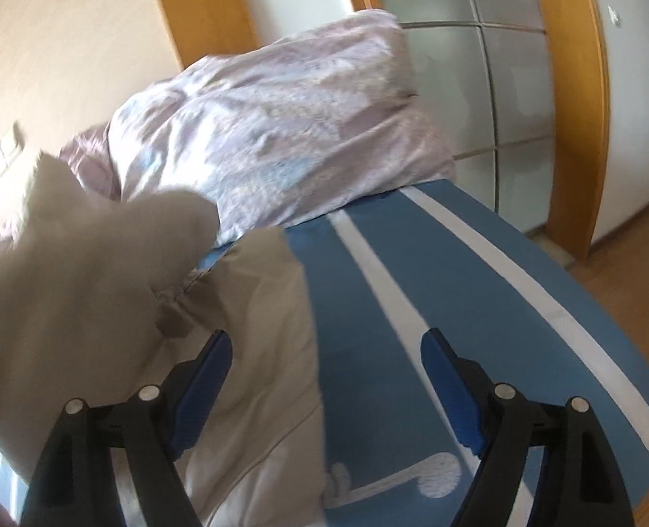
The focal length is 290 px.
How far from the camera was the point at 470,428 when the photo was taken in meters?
0.067

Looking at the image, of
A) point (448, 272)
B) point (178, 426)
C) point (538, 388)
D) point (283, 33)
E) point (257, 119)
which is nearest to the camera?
point (178, 426)

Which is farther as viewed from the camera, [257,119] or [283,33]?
[283,33]

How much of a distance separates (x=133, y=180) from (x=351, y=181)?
401mm

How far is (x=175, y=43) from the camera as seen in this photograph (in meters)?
0.402

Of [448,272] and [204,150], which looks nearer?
[448,272]

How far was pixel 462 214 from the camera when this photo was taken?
0.366 m

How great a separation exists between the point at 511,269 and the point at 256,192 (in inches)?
14.15

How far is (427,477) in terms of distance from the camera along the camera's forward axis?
141mm

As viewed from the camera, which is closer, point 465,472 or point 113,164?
point 465,472

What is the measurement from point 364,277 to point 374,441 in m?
0.183

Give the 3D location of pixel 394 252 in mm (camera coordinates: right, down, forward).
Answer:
(83, -14, 341)

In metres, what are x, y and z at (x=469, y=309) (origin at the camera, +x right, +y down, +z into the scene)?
(0.132, 0.042, 0.240)

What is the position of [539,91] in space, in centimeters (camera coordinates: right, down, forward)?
(93.2, -74.6, 83.3)

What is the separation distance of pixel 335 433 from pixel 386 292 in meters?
0.151

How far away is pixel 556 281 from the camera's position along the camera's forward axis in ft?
0.736

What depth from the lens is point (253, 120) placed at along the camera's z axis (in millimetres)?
392

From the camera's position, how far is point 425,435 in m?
0.165

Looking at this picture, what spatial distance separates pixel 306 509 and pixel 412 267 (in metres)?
0.255

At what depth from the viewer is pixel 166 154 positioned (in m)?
0.423

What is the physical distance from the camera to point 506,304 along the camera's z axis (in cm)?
22.8

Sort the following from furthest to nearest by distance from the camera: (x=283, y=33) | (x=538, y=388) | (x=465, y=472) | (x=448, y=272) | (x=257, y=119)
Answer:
1. (x=283, y=33)
2. (x=257, y=119)
3. (x=448, y=272)
4. (x=538, y=388)
5. (x=465, y=472)

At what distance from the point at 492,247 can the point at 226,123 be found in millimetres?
409
